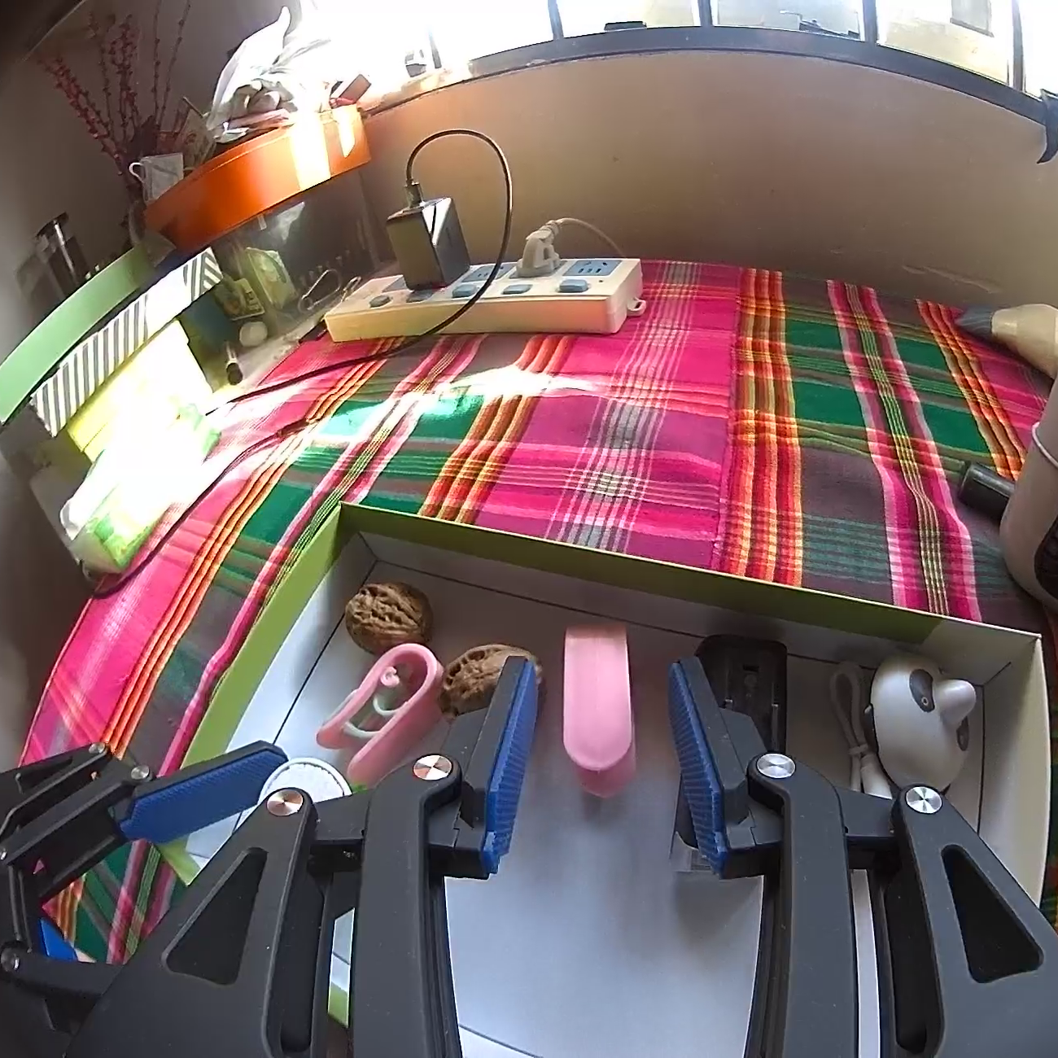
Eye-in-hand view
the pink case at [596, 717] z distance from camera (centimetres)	12.2
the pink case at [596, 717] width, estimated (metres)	0.018
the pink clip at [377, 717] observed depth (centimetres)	14.0
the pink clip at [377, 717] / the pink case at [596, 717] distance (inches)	2.8
